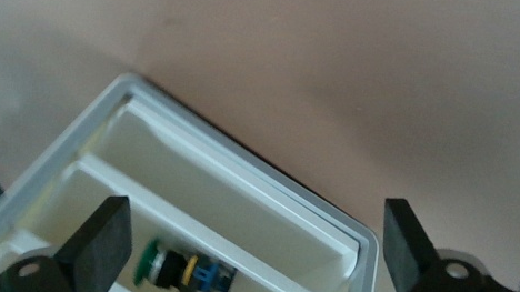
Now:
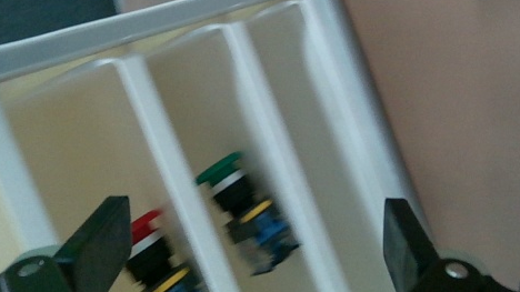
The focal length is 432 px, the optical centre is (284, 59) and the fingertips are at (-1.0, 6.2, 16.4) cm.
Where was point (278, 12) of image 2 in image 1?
[116, 124]
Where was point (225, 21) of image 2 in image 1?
[77, 159]
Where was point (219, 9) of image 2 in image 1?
[73, 149]
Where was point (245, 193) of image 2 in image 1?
[178, 263]
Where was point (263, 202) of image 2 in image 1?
[190, 259]
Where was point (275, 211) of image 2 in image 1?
[205, 258]
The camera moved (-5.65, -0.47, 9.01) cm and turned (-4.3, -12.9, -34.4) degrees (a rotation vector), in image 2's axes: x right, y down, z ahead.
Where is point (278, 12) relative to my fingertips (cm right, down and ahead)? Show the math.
Same point in image 1: (116, 124)
Lens distortion: small
With the camera's turn undone = (116, 124) rotated by (4.3, 12.9, 34.4) degrees = (218, 18)
Disparity in x = 218 - 278 = -60 px
Pixels from centre = 218 - 284 = -66 px
Depth = (focal length * move right - pixels from centre * move ahead) / disparity = (432 * (-5.65) - (-66) * 9.01) / (-60) = (-2440.8 - (-594.66)) / (-60) = -1846.14 / (-60) = 30.8 cm
Right of the camera = (x - centre x) * depth / focal length = (278 - 284) * 30.8 / 432 = -0.4 cm
Down from the camera = (y - centre y) * depth / focal length = (12 - 59) * 30.8 / 432 = -3.4 cm
From the fingertips = (right, down, depth) - fingertips = (-0.4, -3.4, 30.8) - (-1.0, 6.2, 16.4) = (0.6, -9.6, 14.4) cm
Between the fingers? no
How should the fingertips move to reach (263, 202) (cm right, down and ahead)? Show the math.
Same point in image 1: (190, 259)
Lens distortion: small
With the camera's turn undone = (190, 259) rotated by (4.3, 12.9, 34.4) degrees = (204, 161)
Disparity in x = 204 - 263 = -59 px
Pixels from centre = 204 - 284 = -80 px
Depth = (focal length * move right - pixels from centre * move ahead) / disparity = (432 * (-5.65) - (-80) * 9.01) / (-59) = (-2440.8 - (-720.8)) / (-59) = -1720 / (-59) = 29.2 cm
Right of the camera = (x - centre x) * depth / focal length = (263 - 284) * 29.2 / 432 = -1.4 cm
Down from the camera = (y - centre y) * depth / focal length = (202 - 59) * 29.2 / 432 = 9.7 cm
From the fingertips = (right, down, depth) - fingertips = (-1.4, 9.7, 29.2) - (-1.0, 6.2, 16.4) = (-0.4, 3.5, 12.8) cm
Between the fingers? no
